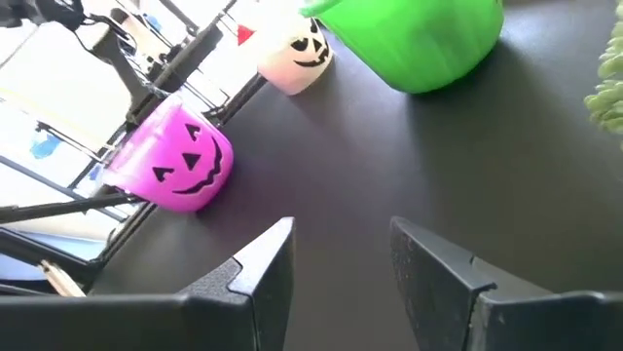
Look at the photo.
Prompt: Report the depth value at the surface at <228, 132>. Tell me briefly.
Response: Around 65.3 centimetres.

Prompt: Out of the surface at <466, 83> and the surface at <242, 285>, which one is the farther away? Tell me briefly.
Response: Farther: the surface at <466, 83>

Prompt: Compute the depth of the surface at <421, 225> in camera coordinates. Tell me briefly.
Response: The depth is 21.7 centimetres.

